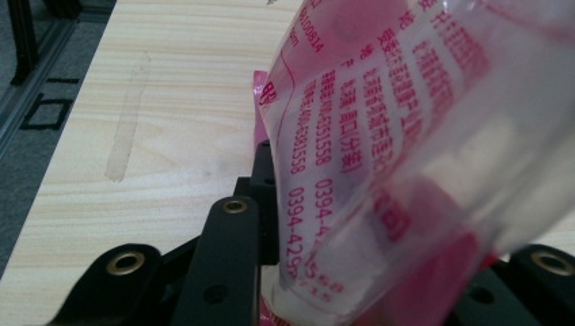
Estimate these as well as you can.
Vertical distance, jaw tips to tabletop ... 36 mm
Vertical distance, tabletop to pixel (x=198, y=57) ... 0 mm
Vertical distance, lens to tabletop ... 132 mm
